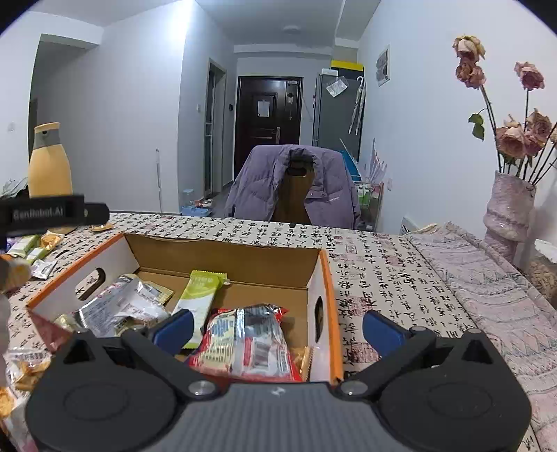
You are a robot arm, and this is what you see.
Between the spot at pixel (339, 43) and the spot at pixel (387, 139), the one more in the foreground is the spot at pixel (387, 139).
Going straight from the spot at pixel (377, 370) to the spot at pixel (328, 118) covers 3.05m.
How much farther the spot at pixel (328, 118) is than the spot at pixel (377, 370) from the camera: 2.57m.
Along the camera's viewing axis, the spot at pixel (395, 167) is 1.60m out.
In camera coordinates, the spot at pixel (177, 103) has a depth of 2.24m.
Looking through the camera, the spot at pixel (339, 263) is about 0.47m away.
